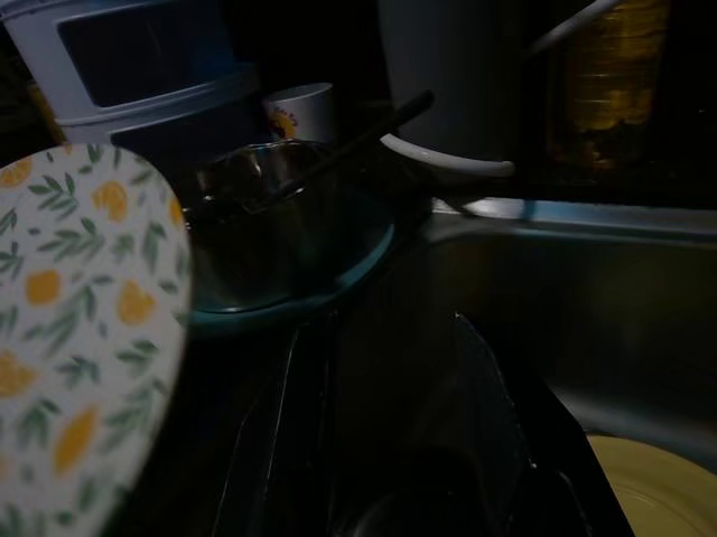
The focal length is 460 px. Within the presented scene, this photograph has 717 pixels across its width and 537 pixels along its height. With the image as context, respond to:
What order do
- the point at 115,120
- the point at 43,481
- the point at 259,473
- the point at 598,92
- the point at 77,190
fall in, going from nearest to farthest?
the point at 259,473, the point at 43,481, the point at 77,190, the point at 598,92, the point at 115,120

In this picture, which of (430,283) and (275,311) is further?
(430,283)

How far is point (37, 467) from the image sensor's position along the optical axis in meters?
0.153

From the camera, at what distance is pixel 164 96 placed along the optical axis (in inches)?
18.06

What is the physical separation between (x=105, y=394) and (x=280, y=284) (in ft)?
0.490

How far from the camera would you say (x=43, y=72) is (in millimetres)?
436

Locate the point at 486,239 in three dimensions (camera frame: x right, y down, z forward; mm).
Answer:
(111, -18, 388)

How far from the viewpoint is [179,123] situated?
19.61 inches

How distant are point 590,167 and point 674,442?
0.238 meters

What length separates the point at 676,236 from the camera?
0.326 meters

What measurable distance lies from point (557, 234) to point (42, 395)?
0.349 meters

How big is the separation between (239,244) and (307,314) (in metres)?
0.062

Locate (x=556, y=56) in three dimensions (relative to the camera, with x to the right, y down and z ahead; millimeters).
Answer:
(168, -173, 381)

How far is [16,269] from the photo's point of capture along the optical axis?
0.209m

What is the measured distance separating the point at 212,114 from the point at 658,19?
1.418ft

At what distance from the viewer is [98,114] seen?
17.65 inches

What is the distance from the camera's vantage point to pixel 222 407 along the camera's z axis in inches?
9.67

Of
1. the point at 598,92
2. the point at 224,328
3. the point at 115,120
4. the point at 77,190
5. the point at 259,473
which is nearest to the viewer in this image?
the point at 259,473

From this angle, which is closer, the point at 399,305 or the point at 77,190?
the point at 77,190

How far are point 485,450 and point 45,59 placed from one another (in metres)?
0.520

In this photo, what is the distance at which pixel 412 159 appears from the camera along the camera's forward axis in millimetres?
412

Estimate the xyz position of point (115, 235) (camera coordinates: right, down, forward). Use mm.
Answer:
(-103, -11, 193)

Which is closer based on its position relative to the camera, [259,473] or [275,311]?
[259,473]
